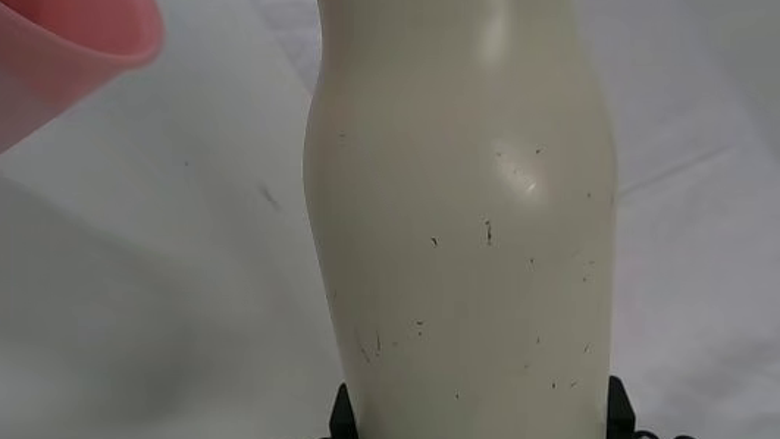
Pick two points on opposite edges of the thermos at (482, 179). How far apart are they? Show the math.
Physical size ≈ 6.5 cm
Edges: (304, 179), (616, 179)
Apparent size = 616 - 304 = 312 px
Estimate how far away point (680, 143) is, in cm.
50.0
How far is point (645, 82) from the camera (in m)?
0.500
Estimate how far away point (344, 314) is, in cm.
12.9
